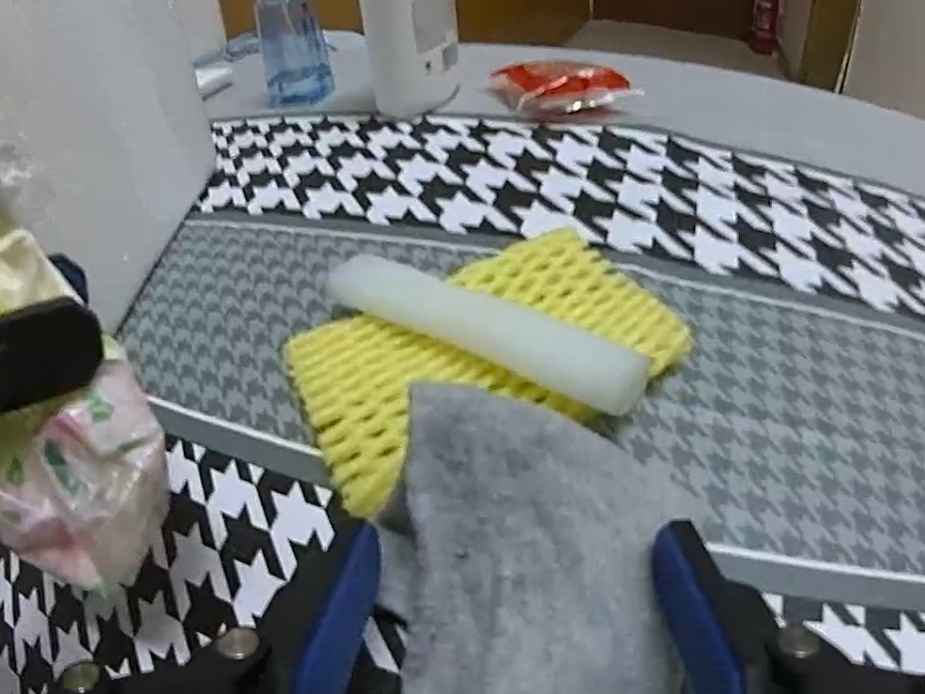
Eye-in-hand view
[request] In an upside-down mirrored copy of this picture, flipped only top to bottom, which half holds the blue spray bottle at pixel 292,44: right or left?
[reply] left
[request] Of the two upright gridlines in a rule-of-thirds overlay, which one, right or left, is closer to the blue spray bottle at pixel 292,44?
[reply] left
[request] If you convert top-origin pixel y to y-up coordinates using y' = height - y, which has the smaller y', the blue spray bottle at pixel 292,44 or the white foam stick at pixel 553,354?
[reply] the white foam stick
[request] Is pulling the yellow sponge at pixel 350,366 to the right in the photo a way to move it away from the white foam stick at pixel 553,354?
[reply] no
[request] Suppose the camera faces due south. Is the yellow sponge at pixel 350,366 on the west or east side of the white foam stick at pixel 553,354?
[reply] east
